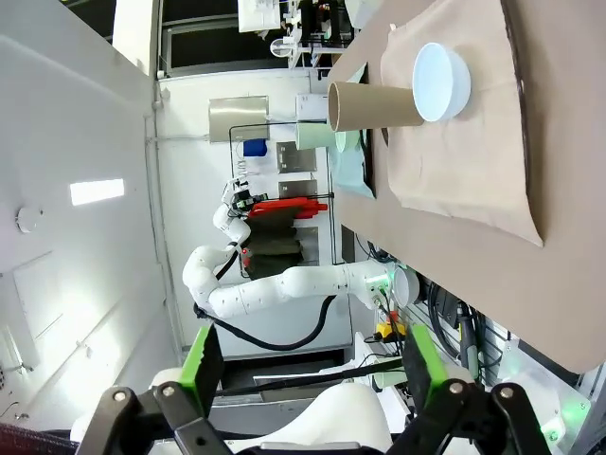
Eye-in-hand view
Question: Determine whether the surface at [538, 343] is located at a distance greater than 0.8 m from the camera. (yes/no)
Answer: no

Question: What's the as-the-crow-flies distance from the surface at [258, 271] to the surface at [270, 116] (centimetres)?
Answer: The surface at [258, 271] and the surface at [270, 116] are 201.9 cm apart.

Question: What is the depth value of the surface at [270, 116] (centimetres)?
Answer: The distance from the camera to the surface at [270, 116] is 411.7 cm.

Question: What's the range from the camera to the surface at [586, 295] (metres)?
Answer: The distance between the lens and the surface at [586, 295] is 0.256 m.

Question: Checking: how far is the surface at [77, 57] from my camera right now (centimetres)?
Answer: From where the picture was taken, the surface at [77, 57] is about 189.9 cm away.

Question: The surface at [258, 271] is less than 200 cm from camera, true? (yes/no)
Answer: no

